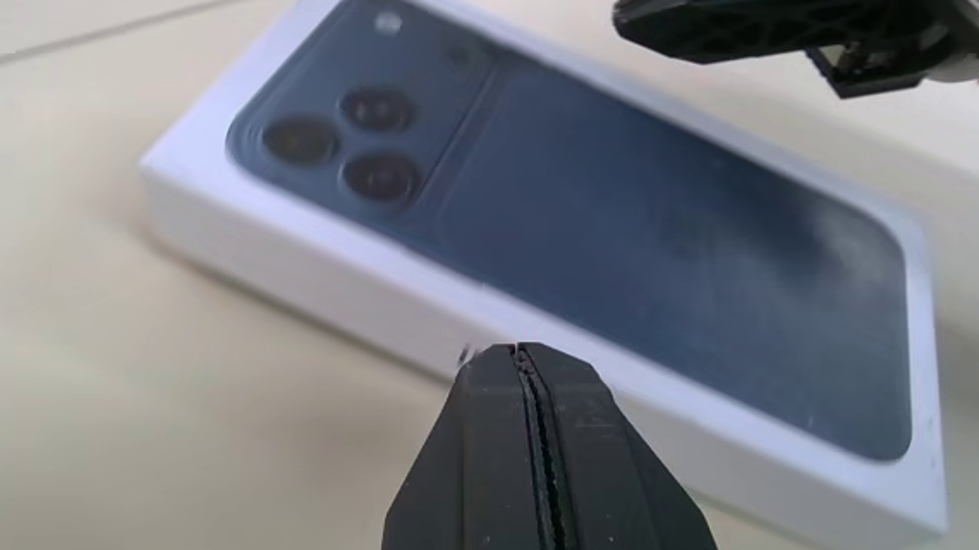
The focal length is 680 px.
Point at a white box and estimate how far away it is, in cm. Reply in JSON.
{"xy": [304, 256], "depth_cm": 13.4}
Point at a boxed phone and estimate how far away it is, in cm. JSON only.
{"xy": [411, 171], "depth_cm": 14.2}
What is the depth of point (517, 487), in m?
0.064
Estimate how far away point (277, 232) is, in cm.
13.2
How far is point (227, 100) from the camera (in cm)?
14.3
